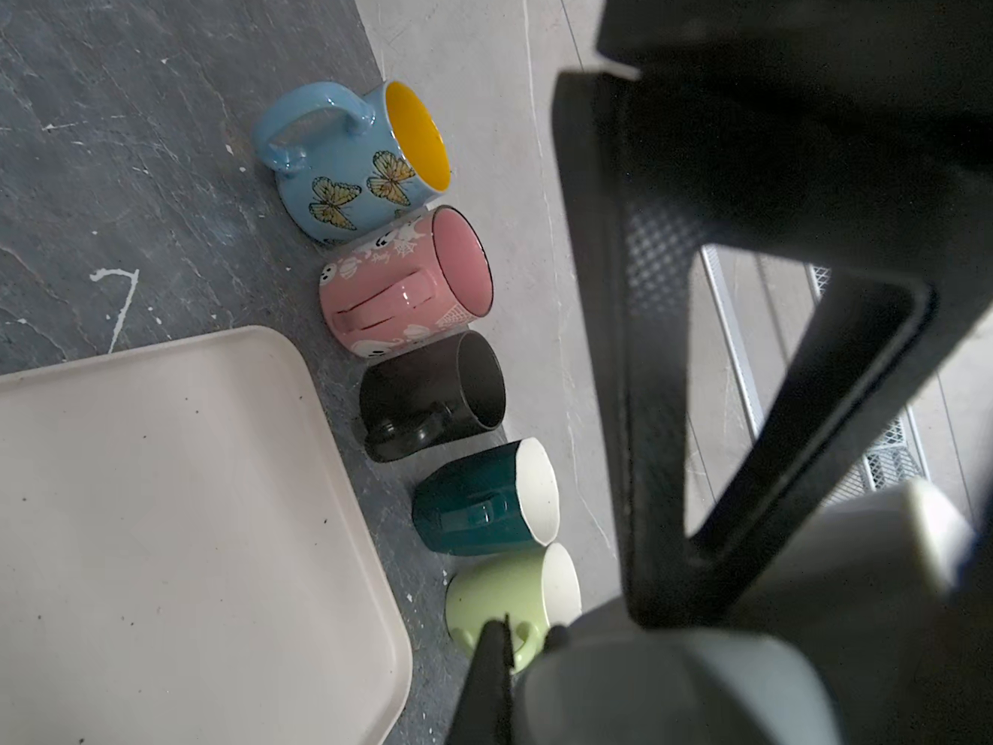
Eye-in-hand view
Prompt: If a scanner read this picture from top to bottom, which of the blue butterfly mug at 354,152 or the handle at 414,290 would get scanned first?
[1] the blue butterfly mug
[2] the handle
Response: 1

Prompt: Suppose a hand passes sideways just in front of the lens, blocking the green mug at 524,587 later than the blue butterfly mug at 354,152. From which side, left or right, did it enter?
[1] left
[2] right
Response: 1

Prompt: Would nudging the green mug at 524,587 rightward in the camera's view give it more room from the blue butterfly mug at 354,152?
[1] yes
[2] no
Response: 1

